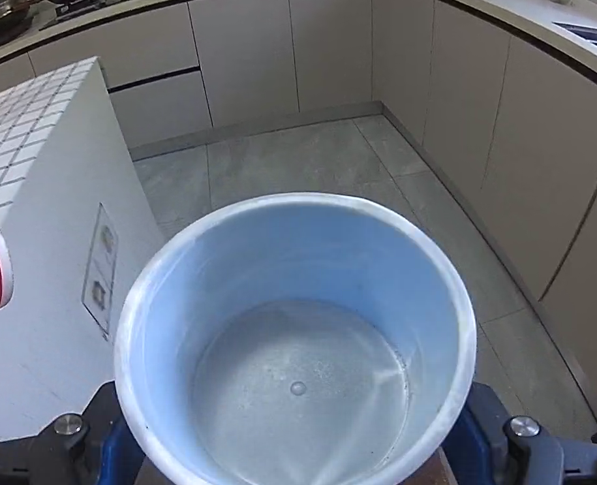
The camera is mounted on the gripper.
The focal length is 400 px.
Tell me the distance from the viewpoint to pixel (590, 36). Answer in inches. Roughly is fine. 31 inches
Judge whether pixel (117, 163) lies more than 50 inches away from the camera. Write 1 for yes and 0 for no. 0
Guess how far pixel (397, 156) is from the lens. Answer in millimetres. 1768 millimetres
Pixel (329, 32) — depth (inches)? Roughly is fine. 65 inches
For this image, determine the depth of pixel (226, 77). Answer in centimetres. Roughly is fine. 173 centimetres
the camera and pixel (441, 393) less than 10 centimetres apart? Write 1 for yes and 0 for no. 1
